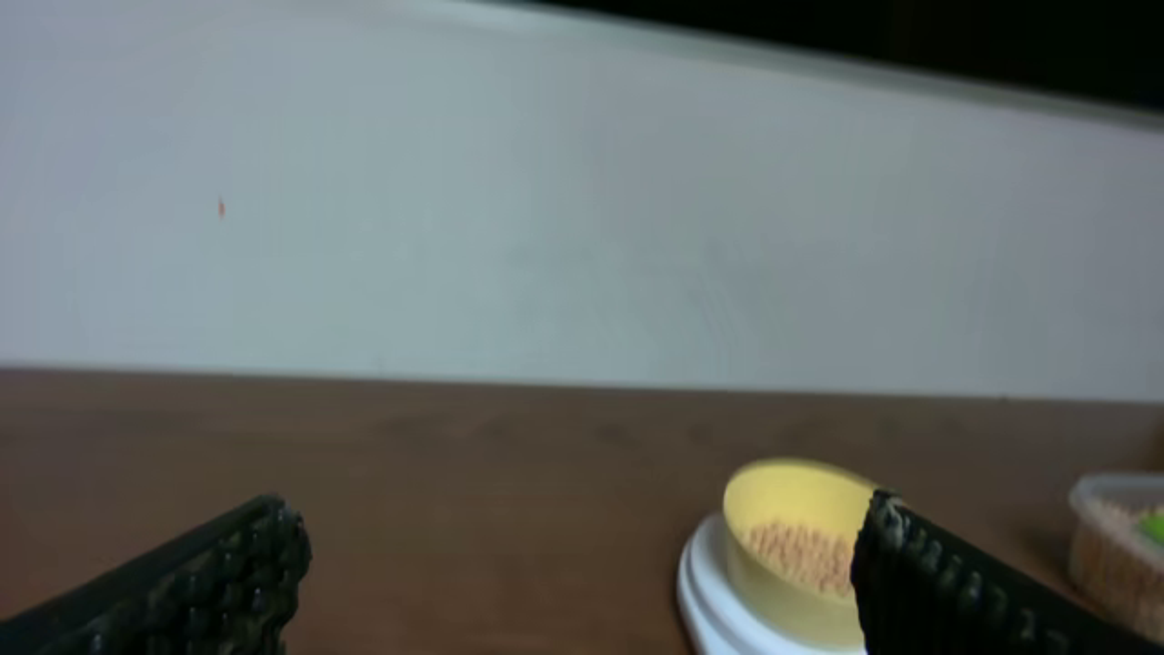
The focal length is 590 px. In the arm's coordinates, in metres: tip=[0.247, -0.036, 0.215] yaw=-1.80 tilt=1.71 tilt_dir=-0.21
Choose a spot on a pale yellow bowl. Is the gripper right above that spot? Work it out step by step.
Pale yellow bowl: pixel (797, 492)
Spot straight below the gripper: below the picture
Offset right in the picture ≈ 0.158 m
Offset up in the picture ≈ 0.259 m
Picture right, in the arm's axes = (cos(yaw), sin(yaw)) = (cos(-1.80), sin(-1.80)) = (-0.227, -0.974)
Picture up, in the arm's axes = (-sin(yaw), cos(yaw)) = (0.974, -0.227)
Move = offset right · picture right + offset up · picture up = 0.158 · (-0.227, -0.974) + 0.259 · (0.974, -0.227) = (0.216, -0.213) m
Goal = tip + move = (0.247, -0.036) + (0.216, -0.213) = (0.463, -0.249) m
Length of the move = √(0.216² + (-0.213)²) = 0.303 m
Lined up (within 0.02 m)? 0.303 ≥ 0.02, so no
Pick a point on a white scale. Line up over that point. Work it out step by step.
White scale: pixel (717, 617)
Spot straight below the gripper: below the picture
Offset right in the picture ≈ 0.095 m
Offset up in the picture ≈ 0.179 m
Picture right, in the arm's axes = (cos(yaw), sin(yaw)) = (cos(-1.80), sin(-1.80)) = (-0.227, -0.974)
Picture up, in the arm's axes = (-sin(yaw), cos(yaw)) = (0.974, -0.227)
Move = offset right · picture right + offset up · picture up = 0.095 · (-0.227, -0.974) + 0.179 · (0.974, -0.227) = (0.153, -0.133) m
Goal = tip + move = (0.247, -0.036) + (0.153, -0.133) = (0.400, -0.169) m
Length of the move = √(0.153² + (-0.133)²) = 0.203 m
Lined up before moving (within 0.02 m)? 0.203 ≥ 0.02, so no
